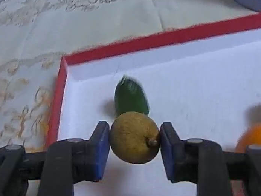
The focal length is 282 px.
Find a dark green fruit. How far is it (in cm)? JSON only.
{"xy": [131, 96], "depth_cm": 23.5}
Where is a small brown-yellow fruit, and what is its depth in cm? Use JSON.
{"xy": [134, 138], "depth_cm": 13.2}
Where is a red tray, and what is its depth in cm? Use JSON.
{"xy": [182, 38], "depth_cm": 30.0}
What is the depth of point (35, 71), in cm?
34.5
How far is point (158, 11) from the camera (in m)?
0.420
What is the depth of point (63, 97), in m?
0.261
